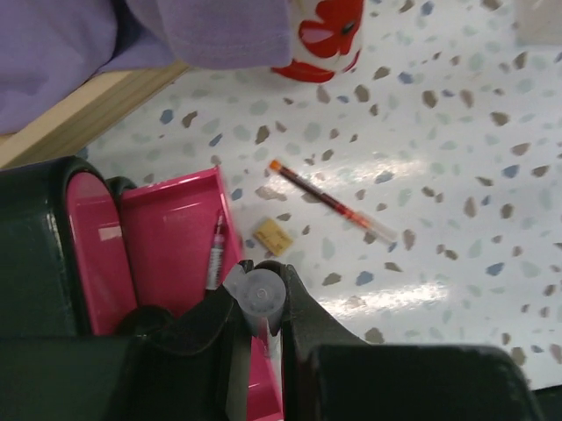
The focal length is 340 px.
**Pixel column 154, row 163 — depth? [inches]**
About 13.1in.

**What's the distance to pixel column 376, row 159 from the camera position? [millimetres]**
About 345mm.

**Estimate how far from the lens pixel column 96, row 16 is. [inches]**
About 10.0in.

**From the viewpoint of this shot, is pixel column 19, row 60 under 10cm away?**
No.

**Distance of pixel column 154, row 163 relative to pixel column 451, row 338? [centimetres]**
About 33.9cm.

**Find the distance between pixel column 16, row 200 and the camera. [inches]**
About 5.7in.

